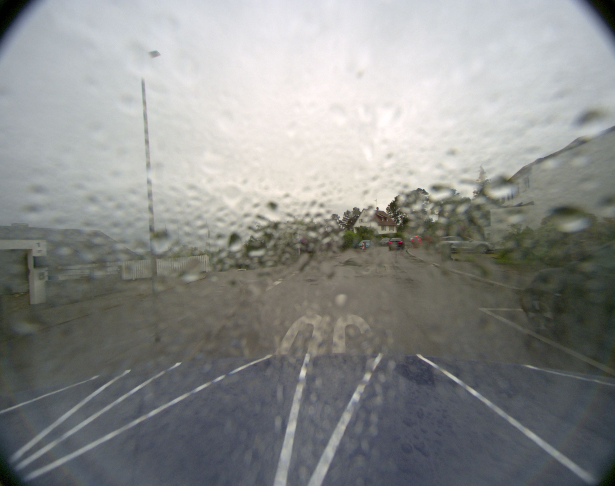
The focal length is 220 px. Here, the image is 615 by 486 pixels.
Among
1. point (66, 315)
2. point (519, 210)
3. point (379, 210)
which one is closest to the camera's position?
point (66, 315)

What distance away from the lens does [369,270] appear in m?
12.2

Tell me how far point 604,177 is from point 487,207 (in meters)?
8.35

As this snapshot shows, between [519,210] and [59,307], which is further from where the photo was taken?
[519,210]

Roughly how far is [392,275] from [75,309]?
11.7 metres

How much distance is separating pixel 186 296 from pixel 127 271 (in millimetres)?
6948

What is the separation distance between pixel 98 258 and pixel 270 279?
1378 centimetres

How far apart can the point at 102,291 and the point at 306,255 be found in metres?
14.5

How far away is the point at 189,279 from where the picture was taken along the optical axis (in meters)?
11.6

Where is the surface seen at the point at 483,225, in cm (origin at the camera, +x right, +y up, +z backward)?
(2074, 236, -2559)

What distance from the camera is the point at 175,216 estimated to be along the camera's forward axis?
12.9 m

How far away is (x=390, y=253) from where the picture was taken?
25288 mm

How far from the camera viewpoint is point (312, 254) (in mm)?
22274

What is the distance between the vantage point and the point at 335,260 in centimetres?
1927

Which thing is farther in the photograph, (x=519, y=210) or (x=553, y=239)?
(x=519, y=210)

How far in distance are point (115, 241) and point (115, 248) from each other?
5.80 ft

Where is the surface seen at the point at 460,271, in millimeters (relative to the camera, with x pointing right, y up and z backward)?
(6984, -1195, -9910)

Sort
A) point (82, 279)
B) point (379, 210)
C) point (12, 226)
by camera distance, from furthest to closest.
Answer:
point (379, 210), point (12, 226), point (82, 279)

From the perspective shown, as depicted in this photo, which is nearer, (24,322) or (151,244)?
(24,322)

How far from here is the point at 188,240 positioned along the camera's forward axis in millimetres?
13105

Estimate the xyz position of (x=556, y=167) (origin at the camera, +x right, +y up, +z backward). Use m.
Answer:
(21.49, 6.78, -18.74)

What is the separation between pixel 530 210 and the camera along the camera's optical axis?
19.7 m

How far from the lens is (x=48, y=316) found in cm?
618
